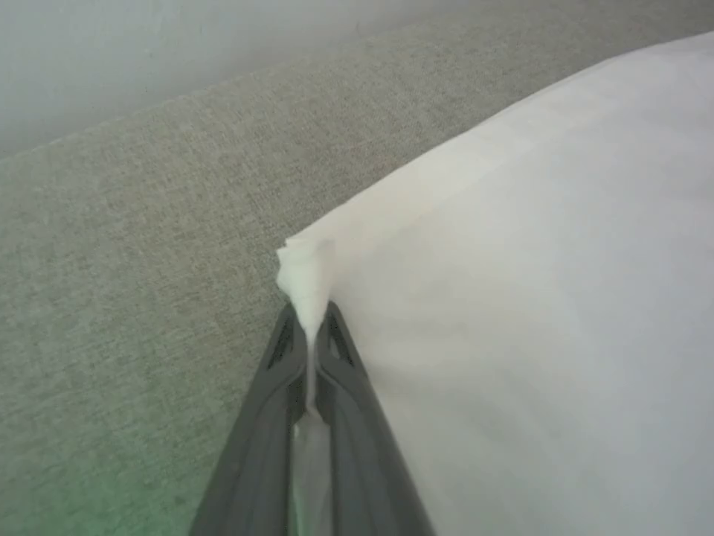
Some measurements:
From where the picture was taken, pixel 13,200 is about 10.5 centimeters away.
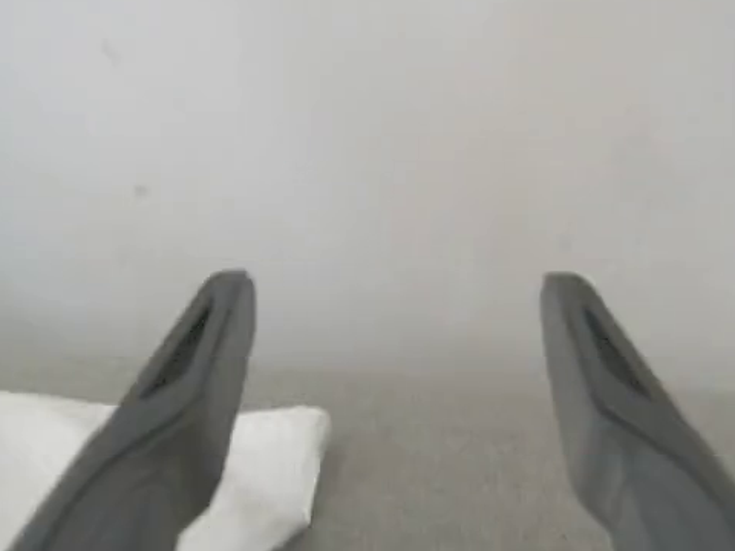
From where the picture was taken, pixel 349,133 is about 43.1 centimeters away.
